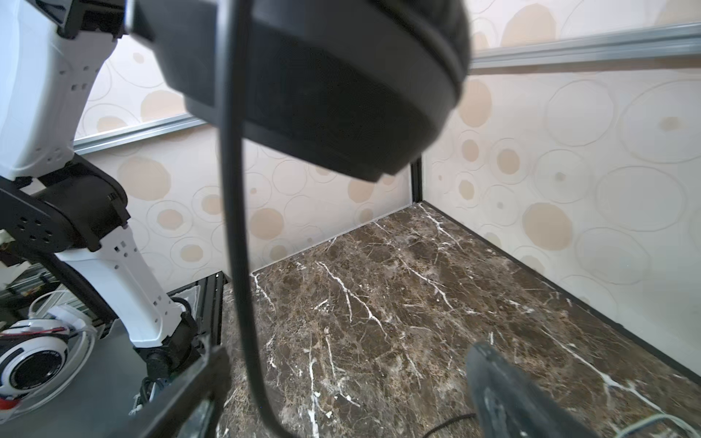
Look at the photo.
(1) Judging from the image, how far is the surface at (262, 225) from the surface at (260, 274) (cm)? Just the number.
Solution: 14.0
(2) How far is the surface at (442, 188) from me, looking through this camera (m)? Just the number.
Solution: 0.822
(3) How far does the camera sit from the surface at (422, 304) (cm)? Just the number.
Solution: 55.0
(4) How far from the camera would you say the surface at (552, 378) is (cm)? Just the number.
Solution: 39.7
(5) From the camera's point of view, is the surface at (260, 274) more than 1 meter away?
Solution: No
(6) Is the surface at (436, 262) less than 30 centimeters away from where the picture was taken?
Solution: No
